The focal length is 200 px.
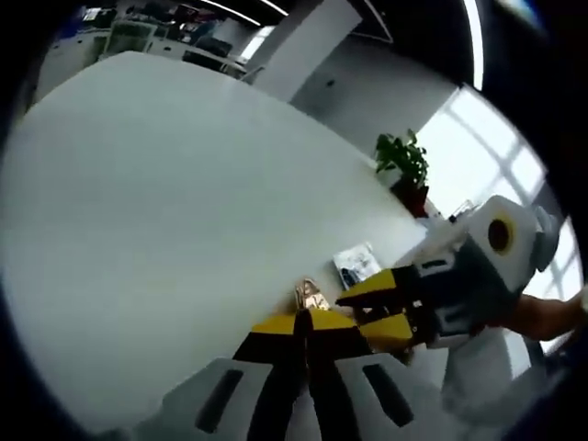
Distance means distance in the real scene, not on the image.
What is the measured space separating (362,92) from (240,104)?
2.909m

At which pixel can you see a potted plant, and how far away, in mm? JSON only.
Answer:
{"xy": [404, 163], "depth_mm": 875}

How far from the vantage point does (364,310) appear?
0.164m

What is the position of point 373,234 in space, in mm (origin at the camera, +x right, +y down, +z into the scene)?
(132, 25, 322)

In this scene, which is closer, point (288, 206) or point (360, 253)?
point (288, 206)

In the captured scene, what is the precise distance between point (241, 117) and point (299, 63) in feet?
8.868

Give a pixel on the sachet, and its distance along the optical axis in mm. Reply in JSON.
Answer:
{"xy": [356, 263], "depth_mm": 214}

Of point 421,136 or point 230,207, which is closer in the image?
point 230,207

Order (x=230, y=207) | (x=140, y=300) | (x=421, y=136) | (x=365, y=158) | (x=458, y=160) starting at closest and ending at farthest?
(x=140, y=300) → (x=230, y=207) → (x=365, y=158) → (x=458, y=160) → (x=421, y=136)

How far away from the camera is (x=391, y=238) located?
0.383 m

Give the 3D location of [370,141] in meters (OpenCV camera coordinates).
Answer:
(1.033, -1.127, 2.471)

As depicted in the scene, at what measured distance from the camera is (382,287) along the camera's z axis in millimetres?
131

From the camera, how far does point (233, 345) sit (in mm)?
85

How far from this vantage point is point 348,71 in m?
2.531

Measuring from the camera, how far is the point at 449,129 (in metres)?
1.718

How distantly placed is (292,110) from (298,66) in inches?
85.08

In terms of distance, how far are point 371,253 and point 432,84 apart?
3048mm

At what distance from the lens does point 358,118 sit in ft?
8.354

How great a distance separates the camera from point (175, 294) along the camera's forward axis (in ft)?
0.275
